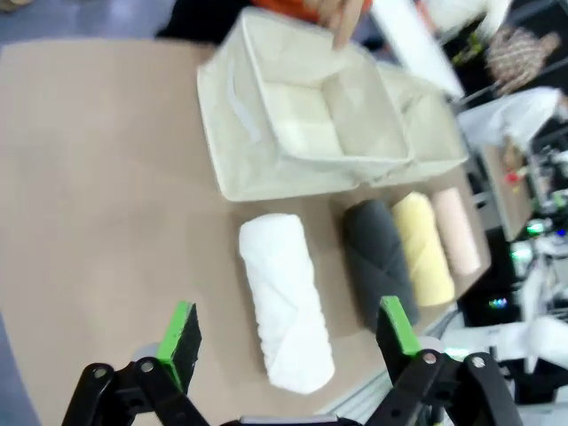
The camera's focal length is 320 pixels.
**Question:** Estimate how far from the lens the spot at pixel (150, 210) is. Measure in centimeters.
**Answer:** Relative to the camera, the spot at pixel (150, 210) sits at a depth of 35.6 cm.

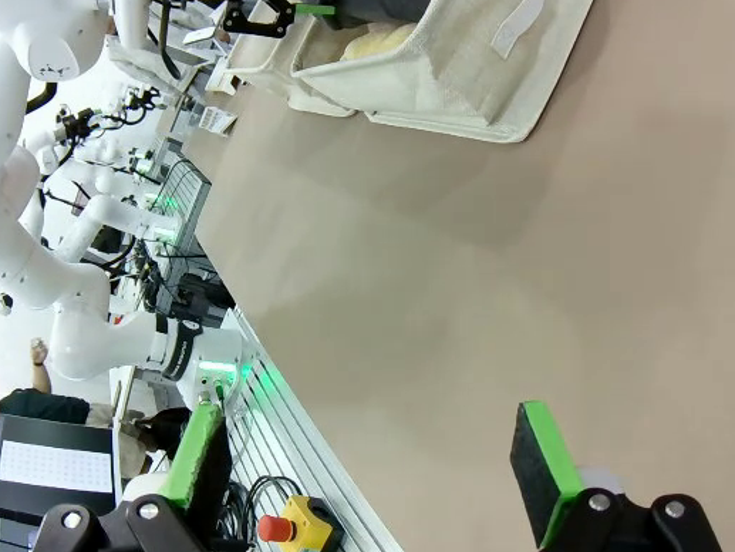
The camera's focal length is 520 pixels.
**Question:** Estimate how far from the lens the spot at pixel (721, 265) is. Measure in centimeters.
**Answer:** Relative to the camera, the spot at pixel (721, 265) sits at a depth of 23.3 cm.

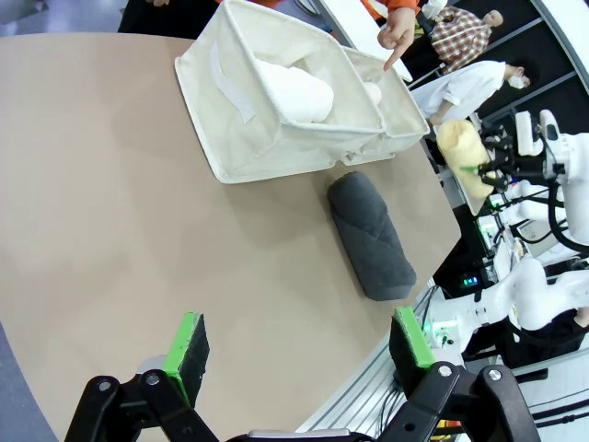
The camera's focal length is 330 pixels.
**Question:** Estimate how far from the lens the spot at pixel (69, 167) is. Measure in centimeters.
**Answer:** Relative to the camera, the spot at pixel (69, 167) sits at a depth of 29.0 cm.

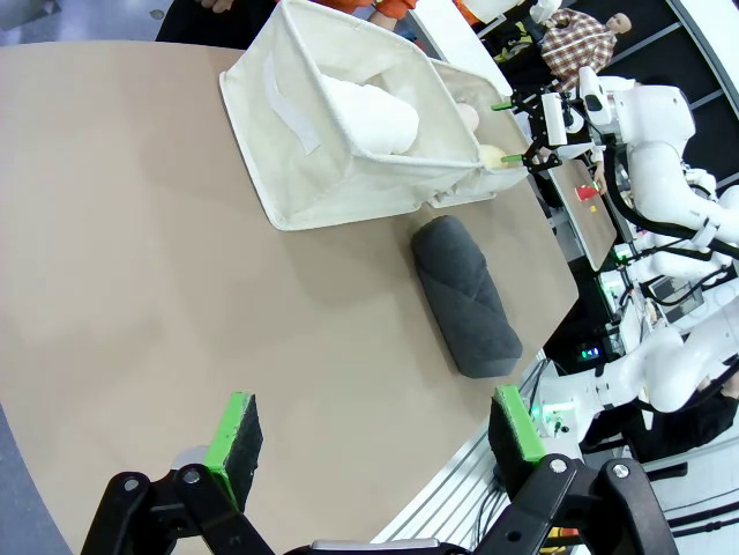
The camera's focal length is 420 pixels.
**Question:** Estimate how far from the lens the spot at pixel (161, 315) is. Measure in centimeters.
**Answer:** Relative to the camera, the spot at pixel (161, 315) sits at a depth of 31.1 cm.

